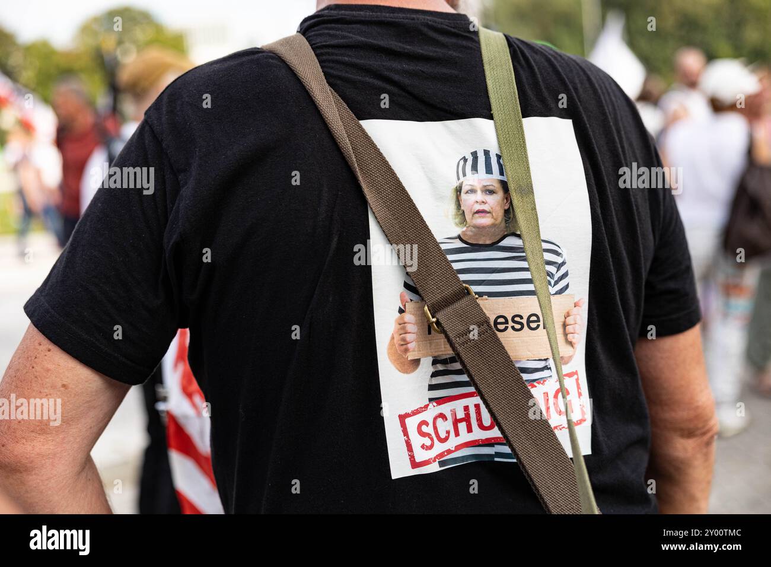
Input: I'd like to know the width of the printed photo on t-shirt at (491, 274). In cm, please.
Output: 17.8 centimeters
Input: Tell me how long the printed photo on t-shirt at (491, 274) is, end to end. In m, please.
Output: 0.286 meters
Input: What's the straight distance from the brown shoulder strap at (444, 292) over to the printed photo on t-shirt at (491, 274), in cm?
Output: 5.6 centimeters
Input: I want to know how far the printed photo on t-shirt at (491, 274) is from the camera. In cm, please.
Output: 102.6 centimeters
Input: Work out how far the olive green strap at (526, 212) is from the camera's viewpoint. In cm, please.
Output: 103.0 centimeters
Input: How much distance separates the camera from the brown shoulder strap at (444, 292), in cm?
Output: 99.0 centimeters
